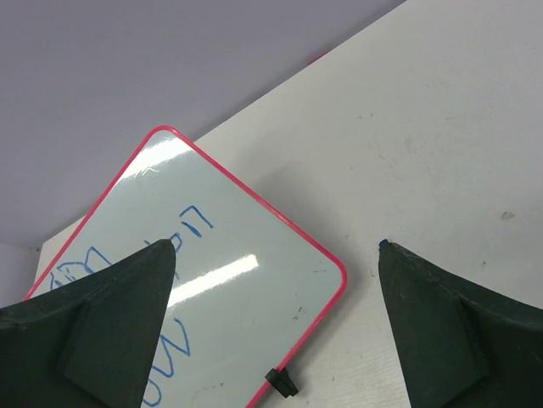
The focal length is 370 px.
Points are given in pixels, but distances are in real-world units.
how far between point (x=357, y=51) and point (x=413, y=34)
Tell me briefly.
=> Straight line: 87 mm.
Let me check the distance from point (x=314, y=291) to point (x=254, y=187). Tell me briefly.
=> About 228 mm.
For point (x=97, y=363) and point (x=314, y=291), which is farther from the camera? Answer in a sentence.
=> Point (x=314, y=291) is the more distant one.
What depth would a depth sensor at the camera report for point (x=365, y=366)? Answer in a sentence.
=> The camera is 368 mm from point (x=365, y=366).
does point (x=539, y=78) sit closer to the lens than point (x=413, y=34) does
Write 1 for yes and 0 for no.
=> 1
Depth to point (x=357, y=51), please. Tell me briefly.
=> Looks like 570 mm.
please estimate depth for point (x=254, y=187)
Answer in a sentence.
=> Point (x=254, y=187) sits about 574 mm away.
